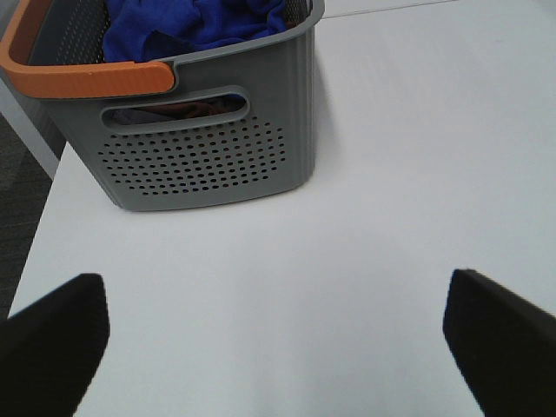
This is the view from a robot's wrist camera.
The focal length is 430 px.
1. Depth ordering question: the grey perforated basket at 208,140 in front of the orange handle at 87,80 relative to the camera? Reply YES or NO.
NO.
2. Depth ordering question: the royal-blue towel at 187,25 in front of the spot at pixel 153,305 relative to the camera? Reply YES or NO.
NO.
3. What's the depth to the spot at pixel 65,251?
Estimated at 44.5 cm.
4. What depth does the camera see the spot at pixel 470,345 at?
10.9 cm from the camera.
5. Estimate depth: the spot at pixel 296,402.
33.2 cm, roughly.
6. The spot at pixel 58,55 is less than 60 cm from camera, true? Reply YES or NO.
YES.
